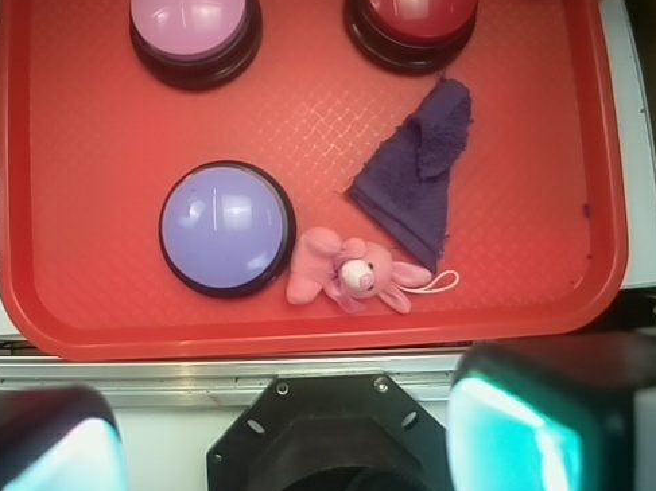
Camera distance of the lavender-blue button located at (226, 225), in centimeters? Number only.
25
How far off is the purple-blue cloth located at (418, 174) from whoever took this picture, in centimeters? Number only.
28
Range to the red tray located at (74, 252), in centimeters? Number only.
27
Which has the larger depth value, the surface at (205, 194) or the surface at (627, 245)?
surface at (627, 245)
depth from camera for the surface at (197, 451)
Give it in centimeters. Number only.
27
Tell me the distance from the viewpoint to the surface at (433, 291). Give it in centimeters. Number only.
29
depth of the surface at (323, 327)
Give it in centimeters. Number only.
28
How far off is the surface at (179, 349) from whoever took this picture, in centimeters? Number only.
27
